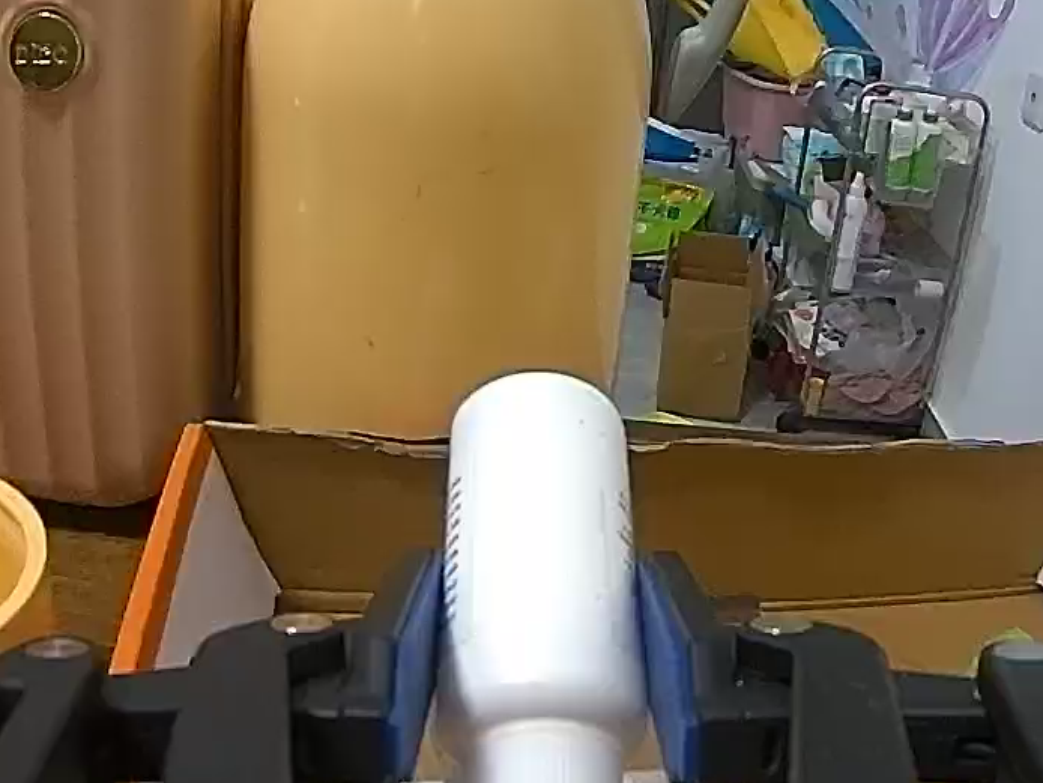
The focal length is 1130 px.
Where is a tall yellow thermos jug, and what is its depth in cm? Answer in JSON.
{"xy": [453, 20], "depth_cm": 32.9}
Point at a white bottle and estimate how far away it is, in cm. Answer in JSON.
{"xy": [544, 699], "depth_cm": 12.8}
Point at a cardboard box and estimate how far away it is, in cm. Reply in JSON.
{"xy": [711, 271], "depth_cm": 218.2}
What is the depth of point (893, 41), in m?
2.460
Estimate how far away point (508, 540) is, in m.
0.147
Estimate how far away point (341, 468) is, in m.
0.347
